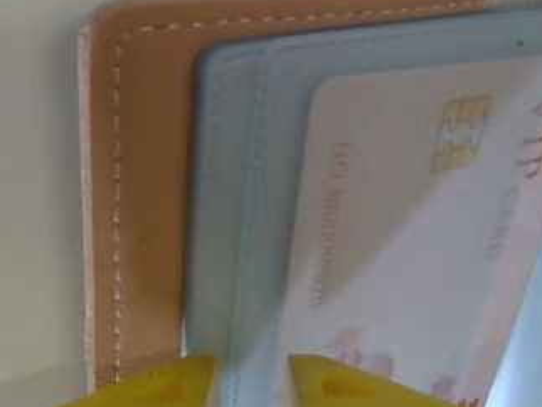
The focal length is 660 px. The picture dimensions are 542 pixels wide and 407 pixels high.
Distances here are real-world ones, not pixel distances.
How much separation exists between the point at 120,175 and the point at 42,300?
0.069 ft

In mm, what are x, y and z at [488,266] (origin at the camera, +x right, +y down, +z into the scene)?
(39, 11, 120)

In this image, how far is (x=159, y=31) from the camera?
7.1 cm

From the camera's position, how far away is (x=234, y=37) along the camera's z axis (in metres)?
0.075

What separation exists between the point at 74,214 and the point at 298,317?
0.121 ft

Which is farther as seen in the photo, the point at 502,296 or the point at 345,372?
the point at 502,296

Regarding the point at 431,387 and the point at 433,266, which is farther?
the point at 431,387

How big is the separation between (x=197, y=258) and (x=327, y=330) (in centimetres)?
2.9

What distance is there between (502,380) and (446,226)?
0.056 m

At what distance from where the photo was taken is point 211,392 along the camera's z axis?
8.6 cm

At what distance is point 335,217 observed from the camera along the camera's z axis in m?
0.094

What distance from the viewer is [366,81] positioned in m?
0.085

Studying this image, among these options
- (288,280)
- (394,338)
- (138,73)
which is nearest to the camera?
(138,73)

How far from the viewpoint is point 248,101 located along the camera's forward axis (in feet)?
0.255

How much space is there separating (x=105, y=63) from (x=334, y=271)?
0.153ft

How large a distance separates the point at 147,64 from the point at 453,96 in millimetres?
46

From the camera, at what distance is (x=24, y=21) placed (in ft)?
0.219

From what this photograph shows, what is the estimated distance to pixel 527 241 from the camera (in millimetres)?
124

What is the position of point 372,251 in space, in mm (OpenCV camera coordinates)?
(15, 7, 101)

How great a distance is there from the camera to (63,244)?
83 millimetres

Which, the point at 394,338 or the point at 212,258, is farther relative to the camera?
the point at 394,338

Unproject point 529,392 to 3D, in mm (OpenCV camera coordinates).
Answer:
(57, 42, 153)

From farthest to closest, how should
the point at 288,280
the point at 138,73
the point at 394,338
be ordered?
1. the point at 394,338
2. the point at 288,280
3. the point at 138,73
